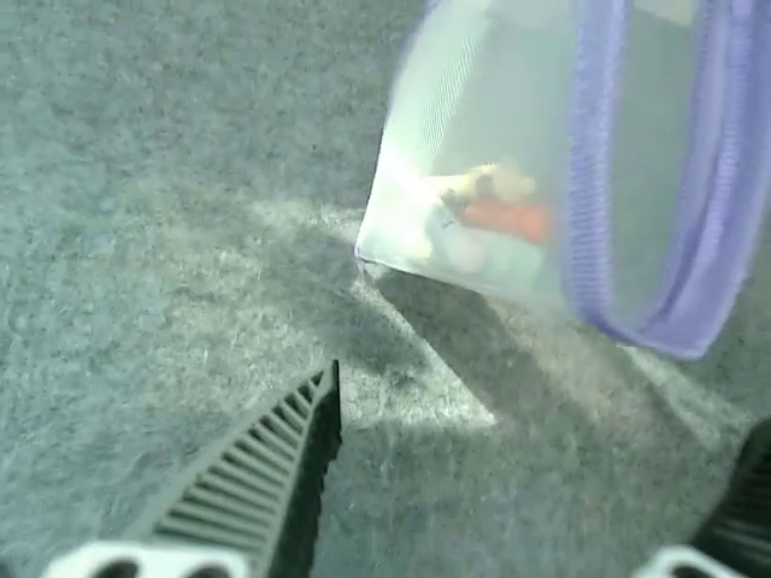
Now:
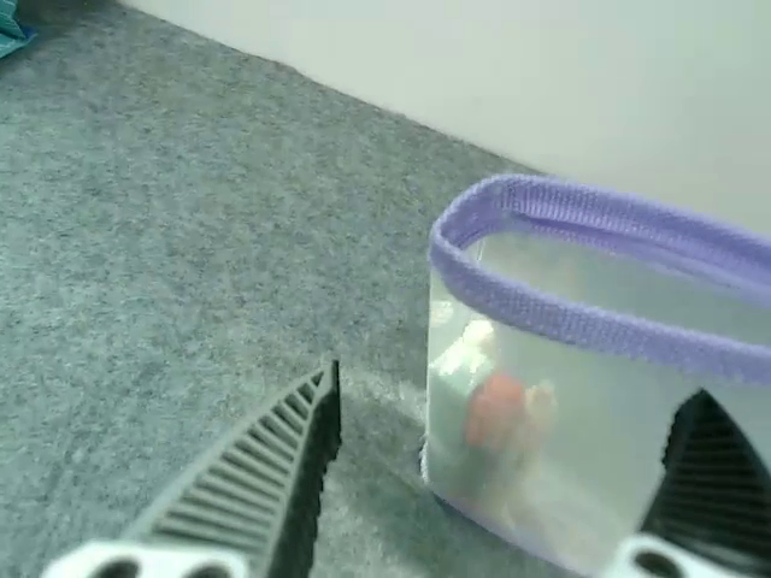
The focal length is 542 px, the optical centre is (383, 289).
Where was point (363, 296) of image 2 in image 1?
[271, 127]
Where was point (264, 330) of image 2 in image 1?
[176, 177]
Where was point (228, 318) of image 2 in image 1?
[136, 171]
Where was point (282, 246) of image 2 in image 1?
[177, 87]
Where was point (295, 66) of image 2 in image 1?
out of view
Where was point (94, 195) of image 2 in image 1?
out of view
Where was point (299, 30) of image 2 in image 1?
out of view
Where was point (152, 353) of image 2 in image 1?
[67, 216]
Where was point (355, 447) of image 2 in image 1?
[286, 272]
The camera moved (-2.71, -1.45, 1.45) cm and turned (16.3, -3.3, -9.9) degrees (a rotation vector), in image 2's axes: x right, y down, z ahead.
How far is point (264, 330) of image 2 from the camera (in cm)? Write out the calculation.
In image 1: (176, 177)
Lens distortion: small
Corrected for the turn = (176, 177) rotated by (-16.3, 3.3, 9.9) degrees = (224, 303)
Parallax in x = 224 − 264 = -40 px
Pixels from centre = 224 − 383 = -159 px
Depth = (focal length × move right − pixels from centre × move ahead) ÷ parallax = (542 × (-2.71) − (-159) × 1.45) ÷ (-40) = (-1468.82 − (-230.55)) ÷ (-40) = -1238.27 ÷ (-40) = 31.0 cm
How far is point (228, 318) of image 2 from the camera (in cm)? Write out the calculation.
In image 1: (136, 171)
Lens distortion: small
Corrected for the turn = (136, 171) rotated by (-16.3, 3.3, 9.9) degrees = (189, 291)
Parallax in x = 189 − 228 = -39 px
Pixels from centre = 189 − 383 = -194 px
Depth = (focal length × move right − pixels from centre × move ahead) ÷ parallax = (542 × (-2.71) − (-194) × 1.45) ÷ (-39) = (-1468.82 − (-281.3)) ÷ (-39) = -1187.52 ÷ (-39) = 30.4 cm
